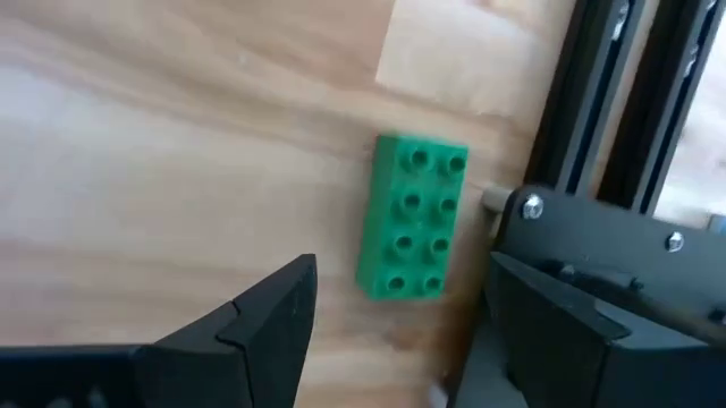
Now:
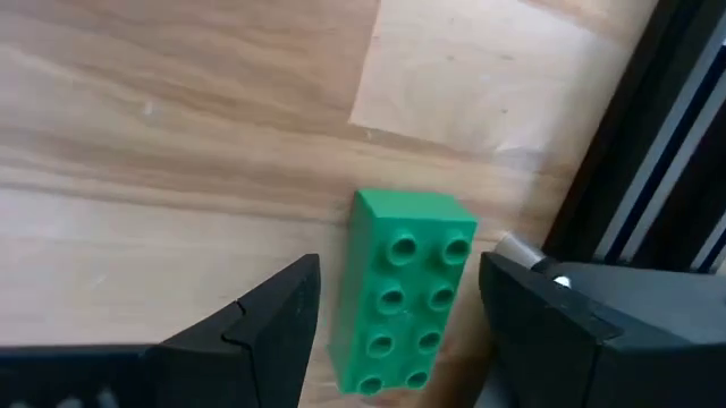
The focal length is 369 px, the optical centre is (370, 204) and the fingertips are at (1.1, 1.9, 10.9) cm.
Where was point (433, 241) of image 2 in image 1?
[440, 157]
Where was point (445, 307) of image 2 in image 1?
[451, 215]
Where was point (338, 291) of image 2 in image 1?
[365, 212]
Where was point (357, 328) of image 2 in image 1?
[388, 229]
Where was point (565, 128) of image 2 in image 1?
[522, 103]
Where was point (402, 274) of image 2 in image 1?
[418, 181]
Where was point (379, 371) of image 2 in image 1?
[402, 270]
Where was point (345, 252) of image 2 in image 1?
[370, 182]
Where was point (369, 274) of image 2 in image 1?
[396, 181]
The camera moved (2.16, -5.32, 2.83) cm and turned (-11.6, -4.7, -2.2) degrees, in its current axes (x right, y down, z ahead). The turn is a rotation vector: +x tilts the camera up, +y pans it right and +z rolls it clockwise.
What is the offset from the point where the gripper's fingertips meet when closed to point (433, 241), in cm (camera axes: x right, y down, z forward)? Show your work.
Match in image 1: (440, 157)
Lens distortion: small
Corrected for the turn = (440, 157) rotated by (11.6, 4.7, 2.2) degrees = (480, 80)
Parallax in y = 80 − 241 = -161 px
Pixels from centre = 80 − 204 = -124 px
Depth = (focal length × move down − pixels from centre × move ahead) ÷ parallax = (369 × (-5.32) − (-124) × 2.83) ÷ (-161) = (-1963.08 − (-350.92)) ÷ (-161) = -1612.16 ÷ (-161) = 10.0 cm
Right of the camera = (x − centre x) × depth ÷ focal length = (433 − 370) × 10.0 ÷ 369 = 1.7 cm
Down from the camera = (y − centre y) × depth ÷ focal length = (241 − 204) × 10.0 ÷ 369 = 1.0 cm
Offset = (right, down, depth) − fingertips = (1.7, 1.0, 10.0) − (1.1, 1.9, 10.9) = (0.6, -0.9, -0.9) cm
Between the fingers? maybe
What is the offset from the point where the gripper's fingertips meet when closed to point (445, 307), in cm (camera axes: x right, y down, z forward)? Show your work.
Match in image 1: (451, 215)
Lens distortion: small
Corrected for the turn = (451, 215) rotated by (11.6, 4.7, 2.2) degrees = (486, 143)
Parallax in y = 143 − 307 = -164 px
Pixels from centre = 143 − 204 = -61 px
Depth = (focal length × move down − pixels from centre × move ahead) ÷ parallax = (369 × (-5.32) − (-61) × 2.83) ÷ (-164) = (-1963.08 − (-172.63)) ÷ (-164) = -1790.45 ÷ (-164) = 10.9 cm
Right of the camera = (x − centre x) × depth ÷ focal length = (445 − 370) × 10.9 ÷ 369 = 2.2 cm
Down from the camera = (y − centre y) × depth ÷ focal length = (307 − 204) × 10.9 ÷ 369 = 3.0 cm
Offset = (right, down, depth) − fingertips = (2.2, 3.0, 10.9) − (1.1, 1.9, 10.9) = (1.1, 1.1, 0.0) cm
Between the fingers? maybe
